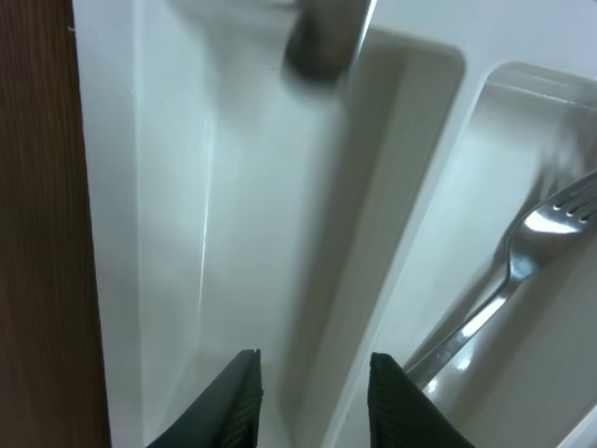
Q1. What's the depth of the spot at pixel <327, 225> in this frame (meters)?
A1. 0.20 meters.

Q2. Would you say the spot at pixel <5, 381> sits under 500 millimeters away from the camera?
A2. Yep.

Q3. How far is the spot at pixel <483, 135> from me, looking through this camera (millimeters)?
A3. 165 millimeters.

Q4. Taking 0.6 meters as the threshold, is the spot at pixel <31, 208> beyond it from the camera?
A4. Nope.

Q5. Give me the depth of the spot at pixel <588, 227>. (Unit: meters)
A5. 0.17 meters.

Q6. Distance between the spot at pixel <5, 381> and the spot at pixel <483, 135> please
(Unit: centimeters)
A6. 37 centimeters.

